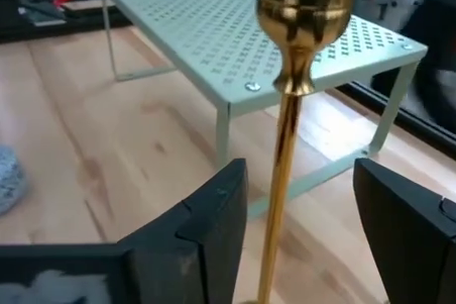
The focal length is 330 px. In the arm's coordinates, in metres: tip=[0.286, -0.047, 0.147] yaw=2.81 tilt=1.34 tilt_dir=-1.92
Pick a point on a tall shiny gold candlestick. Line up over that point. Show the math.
Tall shiny gold candlestick: at (283, 132)
Spot straight below the gripper: (309, 176)
Error right in the image ≈ -0.009 m
Error up in the image ≈ 0.004 m
Image right, in the arm's axes = (cos(yaw), sin(yaw)) = (cos(2.81), sin(2.81)) = (-0.946, 0.326)
Image up, in the arm's axes = (-sin(yaw), cos(yaw)) = (-0.326, -0.946)
Move = error right * image right + error up * image up = -0.009 * (-0.946, 0.326) + 0.004 * (-0.326, -0.946) = (0.007, -0.007) m
Target = tip + move = (0.286, -0.047) + (0.007, -0.007) = (0.293, -0.054) m
Length of the move = sqrt(0.007^2 + (-0.007)^2) = 0.010 m
Lined up already (within 0.02 m)? 0.010 < 0.02, so yes
